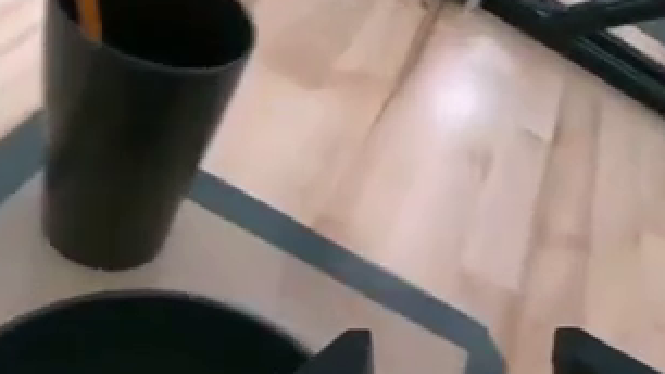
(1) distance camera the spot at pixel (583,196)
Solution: Approx. 0.545 m.
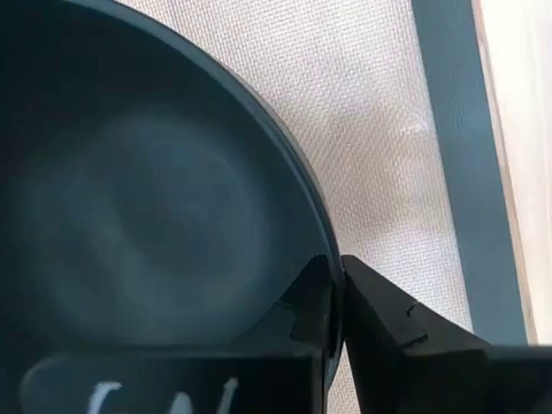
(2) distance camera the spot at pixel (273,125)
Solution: Approx. 0.085 m.
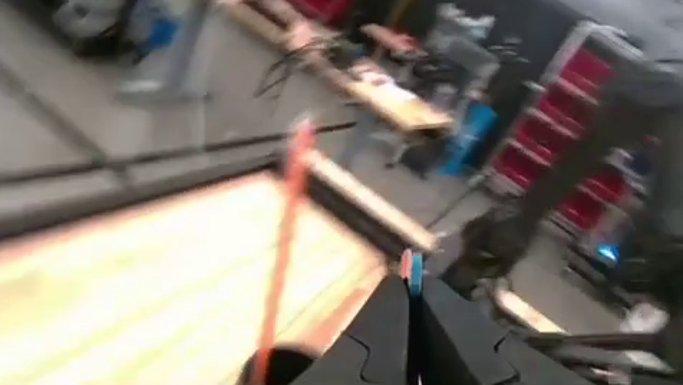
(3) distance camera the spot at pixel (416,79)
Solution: Approx. 2.576 m.
